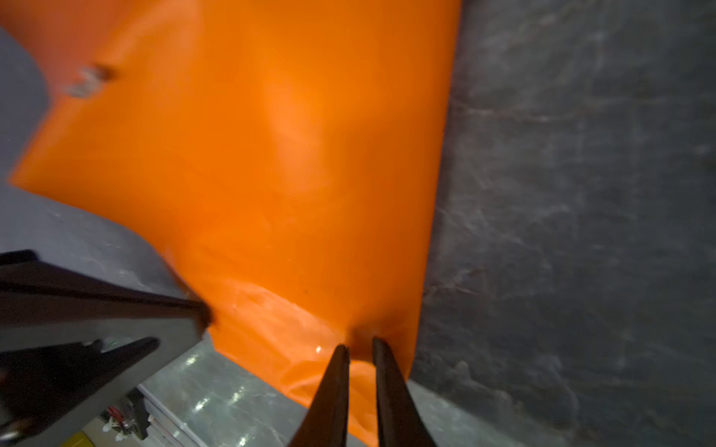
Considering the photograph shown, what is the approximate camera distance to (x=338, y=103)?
0.062 meters

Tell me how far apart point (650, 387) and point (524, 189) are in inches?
2.17

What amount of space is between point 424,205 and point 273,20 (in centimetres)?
5.7

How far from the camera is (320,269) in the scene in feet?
0.302

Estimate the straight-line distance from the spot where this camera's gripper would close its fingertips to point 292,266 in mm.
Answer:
41

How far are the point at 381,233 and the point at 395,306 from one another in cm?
2.6

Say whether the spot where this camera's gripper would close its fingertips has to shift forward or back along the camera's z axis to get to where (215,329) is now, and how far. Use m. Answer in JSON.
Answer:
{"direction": "forward", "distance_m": 0.036}

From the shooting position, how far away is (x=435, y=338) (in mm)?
85

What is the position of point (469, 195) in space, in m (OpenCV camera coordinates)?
(0.029, -0.005, 0.068)

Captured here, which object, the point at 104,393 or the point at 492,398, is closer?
the point at 492,398

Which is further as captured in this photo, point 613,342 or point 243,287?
point 243,287

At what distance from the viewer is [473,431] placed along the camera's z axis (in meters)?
0.089

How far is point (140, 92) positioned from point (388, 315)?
104mm

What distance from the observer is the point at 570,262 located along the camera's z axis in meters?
0.062

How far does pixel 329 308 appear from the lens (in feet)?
0.319

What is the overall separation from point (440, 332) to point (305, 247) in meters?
0.053

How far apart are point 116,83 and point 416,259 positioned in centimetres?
10.8

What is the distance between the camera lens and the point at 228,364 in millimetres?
158

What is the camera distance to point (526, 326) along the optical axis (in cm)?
7.1

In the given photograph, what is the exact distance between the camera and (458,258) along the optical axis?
7.4 centimetres

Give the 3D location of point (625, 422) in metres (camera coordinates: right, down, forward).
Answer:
(0.069, 0.051, 0.066)

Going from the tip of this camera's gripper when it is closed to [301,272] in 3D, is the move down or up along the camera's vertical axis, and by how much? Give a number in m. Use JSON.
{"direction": "up", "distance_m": 0.030}

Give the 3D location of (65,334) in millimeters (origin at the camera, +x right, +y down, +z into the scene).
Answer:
(-112, 42, 95)

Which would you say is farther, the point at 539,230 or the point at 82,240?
the point at 82,240

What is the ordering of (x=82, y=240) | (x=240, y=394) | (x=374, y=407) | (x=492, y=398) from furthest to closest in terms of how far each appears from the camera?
(x=82, y=240), (x=240, y=394), (x=374, y=407), (x=492, y=398)

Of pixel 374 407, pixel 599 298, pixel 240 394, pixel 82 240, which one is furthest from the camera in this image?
pixel 82 240

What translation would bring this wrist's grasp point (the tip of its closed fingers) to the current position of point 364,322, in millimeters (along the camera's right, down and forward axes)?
(2, -14, -1)
